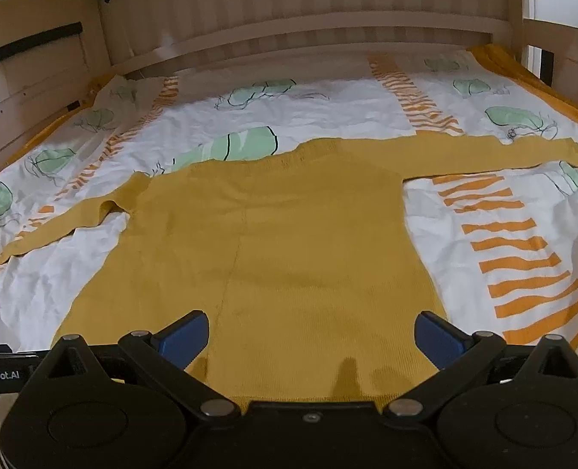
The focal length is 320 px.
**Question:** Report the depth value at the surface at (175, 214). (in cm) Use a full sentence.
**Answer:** The distance from the camera to the surface at (175, 214) comes out to 42.7 cm.

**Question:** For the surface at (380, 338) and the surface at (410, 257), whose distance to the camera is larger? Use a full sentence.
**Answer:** Ranking the surface at (380, 338) and the surface at (410, 257) by depth, the farther comes out as the surface at (410, 257).

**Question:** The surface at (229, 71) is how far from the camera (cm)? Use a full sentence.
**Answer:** From the viewpoint of this photo, the surface at (229, 71) is 109.1 cm away.

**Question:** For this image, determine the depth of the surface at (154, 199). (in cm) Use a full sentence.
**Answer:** Along the camera's viewing axis, the surface at (154, 199) is 48.2 cm out.

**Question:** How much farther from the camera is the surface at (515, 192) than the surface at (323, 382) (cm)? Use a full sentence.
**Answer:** Along the optical axis, the surface at (515, 192) lies beyond the surface at (323, 382) by 12.0 cm.

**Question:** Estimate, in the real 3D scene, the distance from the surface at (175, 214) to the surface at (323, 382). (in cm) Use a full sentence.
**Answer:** The vector from the surface at (175, 214) to the surface at (323, 382) has a length of 32.0 cm.

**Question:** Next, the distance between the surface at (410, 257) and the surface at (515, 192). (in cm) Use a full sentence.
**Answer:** The actual distance between the surface at (410, 257) and the surface at (515, 192) is close to 18.5 cm.

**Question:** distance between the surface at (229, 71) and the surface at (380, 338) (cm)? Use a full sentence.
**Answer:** Taking depth into account, the surface at (229, 71) and the surface at (380, 338) are 115.7 cm apart.

